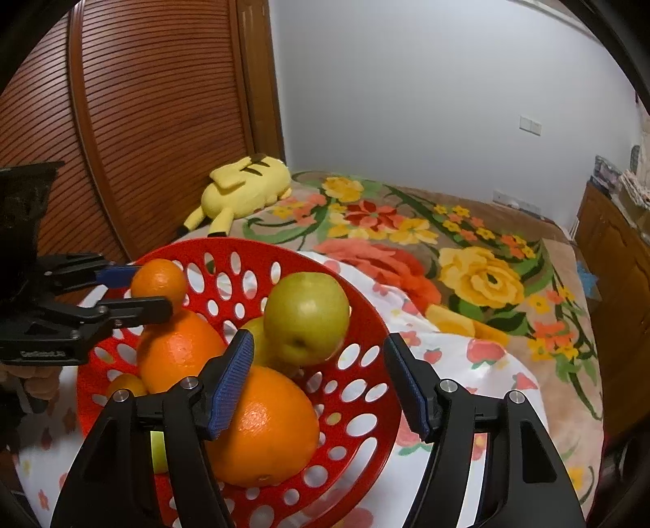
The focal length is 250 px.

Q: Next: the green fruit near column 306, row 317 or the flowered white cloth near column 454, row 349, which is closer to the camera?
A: the green fruit
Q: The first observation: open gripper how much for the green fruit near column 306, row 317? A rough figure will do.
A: about 5 centimeters
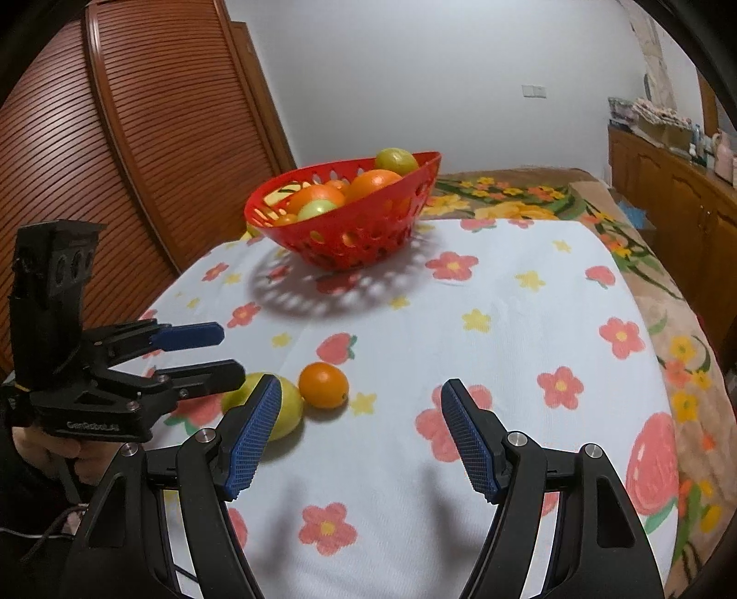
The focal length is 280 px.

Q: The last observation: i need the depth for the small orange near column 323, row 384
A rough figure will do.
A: about 18 centimeters
